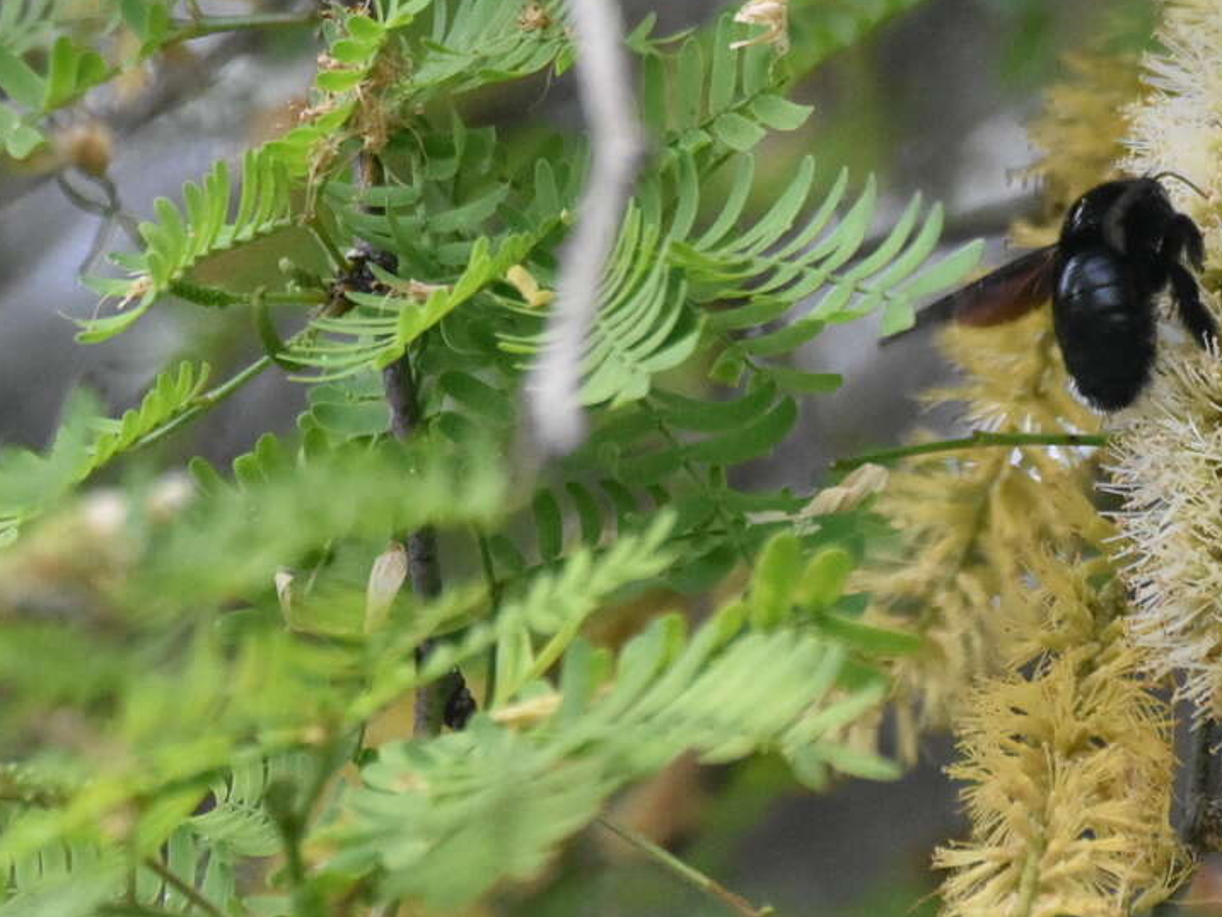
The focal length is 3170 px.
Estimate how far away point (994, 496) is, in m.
0.298
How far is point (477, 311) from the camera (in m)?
0.283
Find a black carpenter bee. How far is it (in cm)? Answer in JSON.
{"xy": [1099, 287], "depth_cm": 27.4}
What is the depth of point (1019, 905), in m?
0.272
